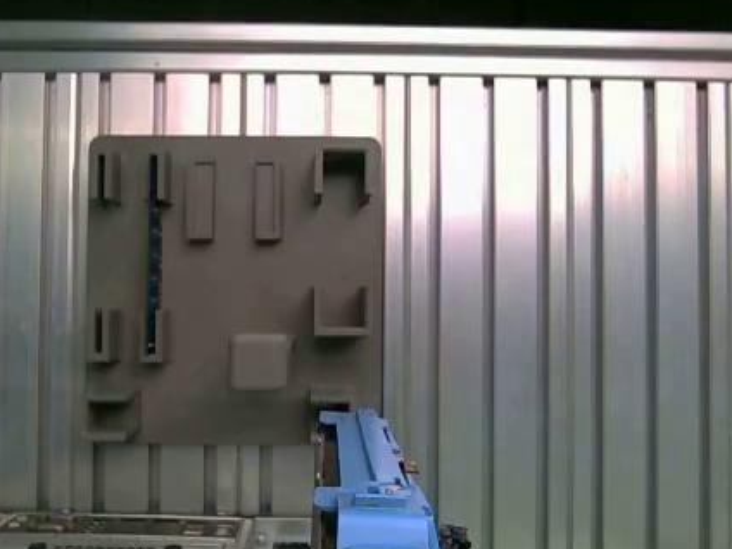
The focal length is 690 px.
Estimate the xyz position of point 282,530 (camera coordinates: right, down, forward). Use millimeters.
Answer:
(-58, 176, 462)

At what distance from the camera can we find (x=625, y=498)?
49.8cm

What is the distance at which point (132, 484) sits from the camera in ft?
1.539

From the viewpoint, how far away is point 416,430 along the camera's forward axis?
1.600ft

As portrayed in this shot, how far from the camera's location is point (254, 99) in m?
0.490

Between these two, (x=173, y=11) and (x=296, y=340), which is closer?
(x=296, y=340)

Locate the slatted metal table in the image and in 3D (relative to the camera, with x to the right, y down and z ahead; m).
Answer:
(605, 299), at (0.172, 0.018, 0.503)

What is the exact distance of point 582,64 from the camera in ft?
1.671

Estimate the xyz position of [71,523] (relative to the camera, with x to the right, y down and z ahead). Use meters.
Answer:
(-0.194, 0.165, 0.435)

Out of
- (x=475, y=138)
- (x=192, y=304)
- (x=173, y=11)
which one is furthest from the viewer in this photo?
(x=173, y=11)

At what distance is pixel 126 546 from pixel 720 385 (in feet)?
1.389

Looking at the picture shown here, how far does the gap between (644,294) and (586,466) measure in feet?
0.432

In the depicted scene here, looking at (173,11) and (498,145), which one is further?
(173,11)

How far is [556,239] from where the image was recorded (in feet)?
1.650

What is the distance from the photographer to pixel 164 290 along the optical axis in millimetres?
469

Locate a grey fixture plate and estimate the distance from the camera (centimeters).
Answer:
(233,299), 47.2 centimeters

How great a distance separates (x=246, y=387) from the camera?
0.339 meters

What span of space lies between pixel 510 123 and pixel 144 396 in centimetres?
32.5

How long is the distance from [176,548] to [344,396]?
0.138m
